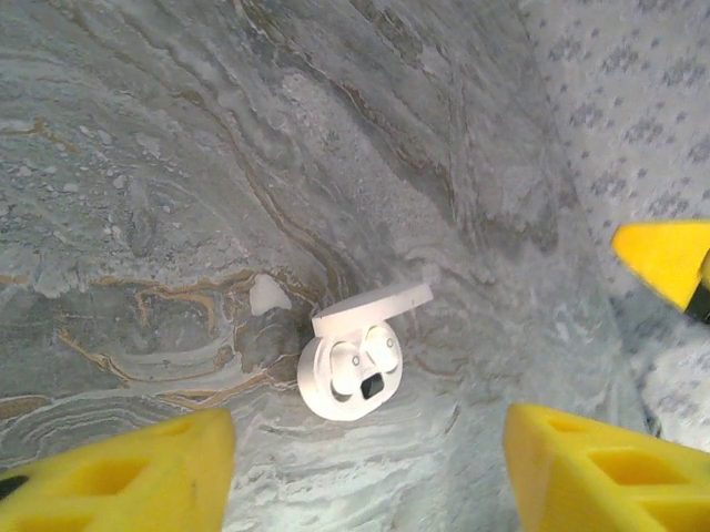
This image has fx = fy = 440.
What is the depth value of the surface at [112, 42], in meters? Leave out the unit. 0.166
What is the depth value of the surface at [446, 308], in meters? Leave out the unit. 0.294
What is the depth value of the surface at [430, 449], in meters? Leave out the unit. 0.245
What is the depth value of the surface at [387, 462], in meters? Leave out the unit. 0.218
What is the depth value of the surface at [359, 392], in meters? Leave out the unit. 0.190
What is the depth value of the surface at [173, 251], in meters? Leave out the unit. 0.163
